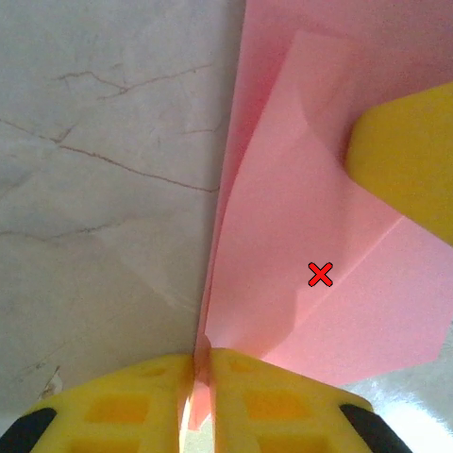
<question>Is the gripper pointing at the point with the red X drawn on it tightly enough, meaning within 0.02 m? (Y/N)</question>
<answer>N.</answer>
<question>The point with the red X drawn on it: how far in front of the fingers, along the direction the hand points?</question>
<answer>About 0.014 m.</answer>
